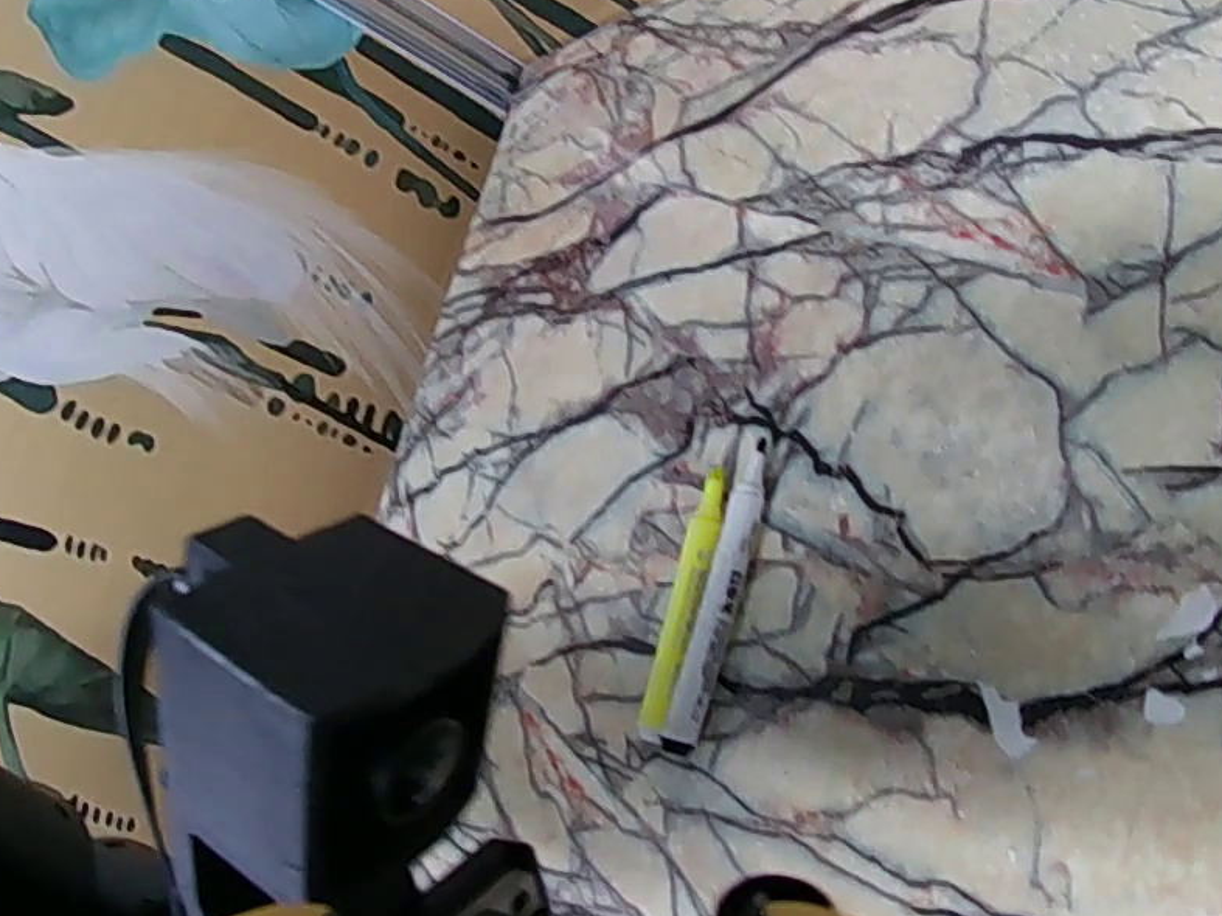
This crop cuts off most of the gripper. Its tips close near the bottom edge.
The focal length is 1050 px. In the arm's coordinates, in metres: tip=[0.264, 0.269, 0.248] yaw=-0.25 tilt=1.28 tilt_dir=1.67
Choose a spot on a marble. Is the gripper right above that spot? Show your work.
Marble: pixel (1182, 163)
Spot straight below the gripper: (1219, 866)
Offset right in the image ≈ 0.062 m (as if seen from straight overhead; perspective puts the point's pixel left of the landing spot)
Offset up in the image ≈ 0.237 m
Image right, in the arm's axes = (cos(yaw), sin(yaw)) = (cos(-0.25), sin(-0.25)) = (0.969, -0.247)
Image up, in the arm's axes = (-sin(yaw), cos(yaw)) = (0.247, 0.969)
Move = offset right × image right + offset up × image up = 0.062 × (0.969, -0.247) + 0.237 × (0.247, 0.969) = (0.119, 0.214) m
New position = tip + move = (0.264, 0.269) + (0.119, 0.214) = (0.383, 0.483) m
Distance to move = √(0.119² + 0.214²) = 0.245 m
Lined up (within 0.02 m)? 0.245 ≥ 0.02, so no
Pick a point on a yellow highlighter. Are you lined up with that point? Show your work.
Yellow highlighter: pixel (699, 545)
Spot straight below the gripper: (1219, 866)
Offset right in the image ≈ -0.185 m
Offset up in the image ≈ 0.184 m
Image right, in the arm's axes = (cos(yaw), sin(yaw)) = (cos(-0.25), sin(-0.25)) = (0.969, -0.247)
Image up, in the arm's axes = (-sin(yaw), cos(yaw)) = (0.247, 0.969)
Move = offset right × image right + offset up × image up = -0.185 × (0.969, -0.247) + 0.184 × (0.247, 0.969) = (-0.134, 0.224) m
New position = tip + move = (0.264, 0.269) + (-0.134, 0.224) = (0.130, 0.493) m
Distance to move = √((-0.134)² + 0.224²) = 0.261 m
Lined up (within 0.02 m)? 0.261 ≥ 0.02, so no
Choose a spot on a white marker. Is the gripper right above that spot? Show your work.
White marker: pixel (713, 628)
Spot straight below the gripper: (1219, 866)
Offset right in the image ≈ -0.181 m
Offset up in the image ≈ 0.145 m
Image right, in the arm's axes = (cos(yaw), sin(yaw)) = (cos(-0.25), sin(-0.25)) = (0.969, -0.247)
Image up, in the arm's axes = (-sin(yaw), cos(yaw)) = (0.247, 0.969)
Move = offset right × image right + offset up × image up = -0.181 × (0.969, -0.247) + 0.145 × (0.247, 0.969) = (-0.140, 0.185) m
New position = tip + move = (0.264, 0.269) + (-0.140, 0.185) = (0.124, 0.454) m
Distance to move = √((-0.140)² + 0.185²) = 0.232 m
Lined up (within 0.02 m)? 0.232 ≥ 0.02, so no
